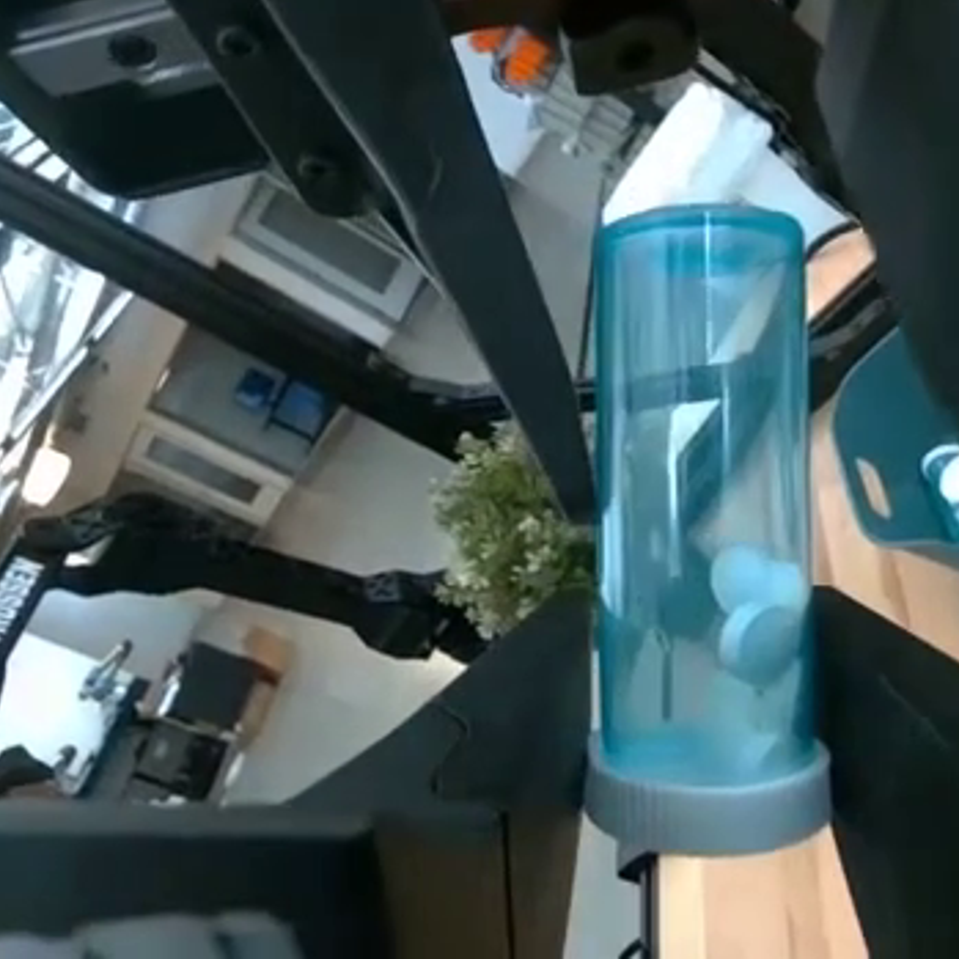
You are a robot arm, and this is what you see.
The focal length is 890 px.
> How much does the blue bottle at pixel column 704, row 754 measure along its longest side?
~0.063 m.
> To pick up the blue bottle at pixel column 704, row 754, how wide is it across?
~0.022 m.
